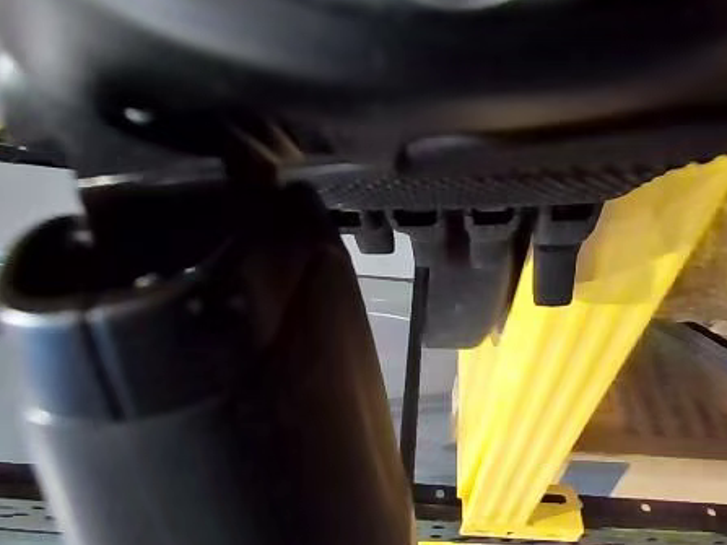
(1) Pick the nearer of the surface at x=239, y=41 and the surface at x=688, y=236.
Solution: the surface at x=239, y=41
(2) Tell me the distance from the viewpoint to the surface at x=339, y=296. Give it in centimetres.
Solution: about 7.1 centimeters
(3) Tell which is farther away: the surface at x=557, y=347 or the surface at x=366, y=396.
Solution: the surface at x=557, y=347
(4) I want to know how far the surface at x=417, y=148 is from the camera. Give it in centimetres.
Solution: about 6.6 centimeters
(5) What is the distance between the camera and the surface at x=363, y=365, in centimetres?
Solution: about 7.3 centimeters
